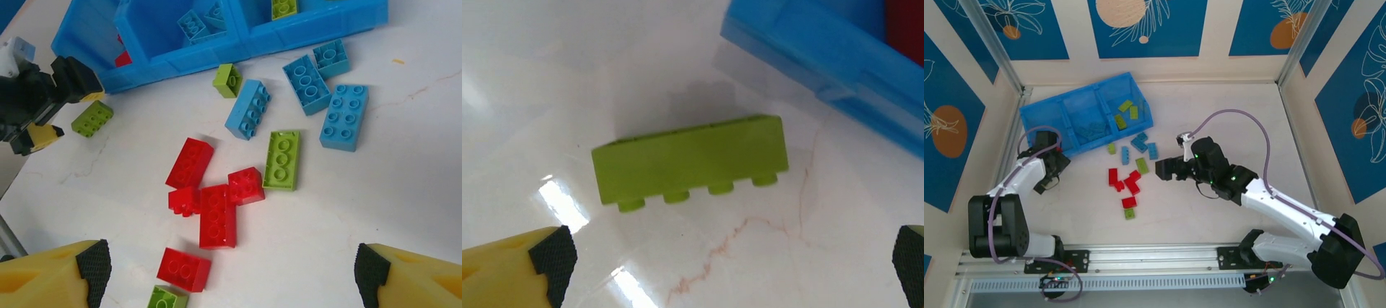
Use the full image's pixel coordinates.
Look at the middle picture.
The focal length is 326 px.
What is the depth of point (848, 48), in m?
0.082
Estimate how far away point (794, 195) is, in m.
0.141
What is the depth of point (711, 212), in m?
0.139
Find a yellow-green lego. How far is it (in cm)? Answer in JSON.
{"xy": [689, 161], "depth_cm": 10.5}
